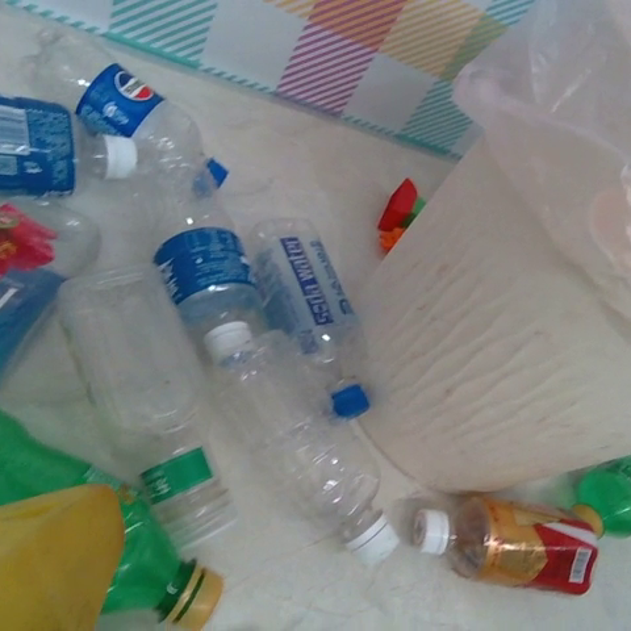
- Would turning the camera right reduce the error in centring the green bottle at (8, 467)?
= no
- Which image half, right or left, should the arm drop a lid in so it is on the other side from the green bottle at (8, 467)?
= right
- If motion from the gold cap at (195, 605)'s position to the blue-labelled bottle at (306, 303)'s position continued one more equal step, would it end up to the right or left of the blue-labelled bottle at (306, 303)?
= right
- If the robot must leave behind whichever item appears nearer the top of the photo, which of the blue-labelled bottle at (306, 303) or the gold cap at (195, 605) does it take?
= the gold cap
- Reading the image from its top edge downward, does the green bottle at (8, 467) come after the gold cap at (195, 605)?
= no
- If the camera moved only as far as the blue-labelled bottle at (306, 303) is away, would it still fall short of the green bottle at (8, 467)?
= no
